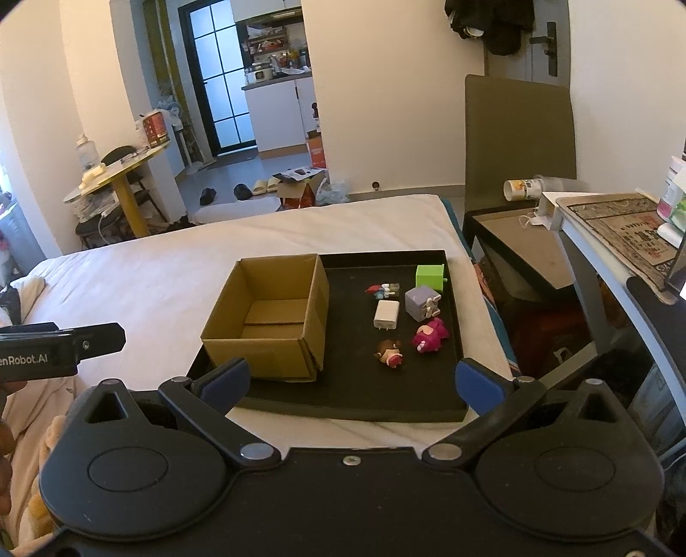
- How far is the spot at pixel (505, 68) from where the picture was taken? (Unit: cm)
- 107.8cm
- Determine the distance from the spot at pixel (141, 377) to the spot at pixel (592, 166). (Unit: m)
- 1.213m
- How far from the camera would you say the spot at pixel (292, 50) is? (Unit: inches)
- 93.2in
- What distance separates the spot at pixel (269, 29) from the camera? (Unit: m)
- 2.243m
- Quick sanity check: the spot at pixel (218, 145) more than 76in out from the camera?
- yes
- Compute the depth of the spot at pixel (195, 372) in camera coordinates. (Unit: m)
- 0.436m
